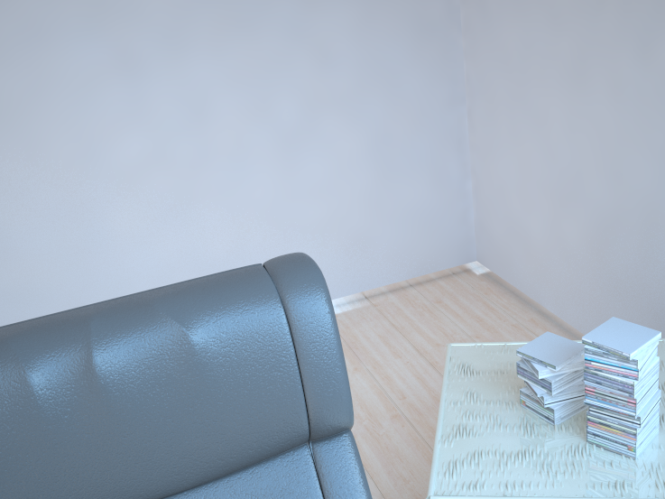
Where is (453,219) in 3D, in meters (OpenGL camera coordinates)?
(0.62, 0.15, -4.08)

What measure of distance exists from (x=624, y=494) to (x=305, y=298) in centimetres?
98

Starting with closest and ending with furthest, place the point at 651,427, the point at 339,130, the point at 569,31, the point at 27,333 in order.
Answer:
the point at 27,333
the point at 651,427
the point at 569,31
the point at 339,130

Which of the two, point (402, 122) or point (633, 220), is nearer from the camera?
point (633, 220)

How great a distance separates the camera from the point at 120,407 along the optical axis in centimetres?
120

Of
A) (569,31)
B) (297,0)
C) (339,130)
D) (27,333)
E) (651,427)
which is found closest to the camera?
(27,333)

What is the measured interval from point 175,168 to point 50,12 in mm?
782

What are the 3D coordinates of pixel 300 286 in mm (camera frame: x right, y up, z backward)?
(-51, -59, -1279)

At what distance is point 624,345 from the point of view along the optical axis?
5.91ft

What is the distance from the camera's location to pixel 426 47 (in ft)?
12.2

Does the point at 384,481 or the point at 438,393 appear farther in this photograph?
the point at 438,393

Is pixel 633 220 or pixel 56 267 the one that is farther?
pixel 56 267

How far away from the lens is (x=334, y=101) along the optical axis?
3.67m

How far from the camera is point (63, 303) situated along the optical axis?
357 centimetres

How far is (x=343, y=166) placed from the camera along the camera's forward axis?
379 cm

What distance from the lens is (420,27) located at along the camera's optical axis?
369 centimetres

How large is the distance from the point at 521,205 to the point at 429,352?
2.60ft

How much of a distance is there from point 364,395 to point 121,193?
4.45ft

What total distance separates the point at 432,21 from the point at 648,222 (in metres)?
1.49

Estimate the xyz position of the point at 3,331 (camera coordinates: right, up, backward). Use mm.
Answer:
(-499, -125, -1240)

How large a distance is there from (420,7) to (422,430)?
1.92 m

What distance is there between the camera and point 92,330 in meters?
1.21

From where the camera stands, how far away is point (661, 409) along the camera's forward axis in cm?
204
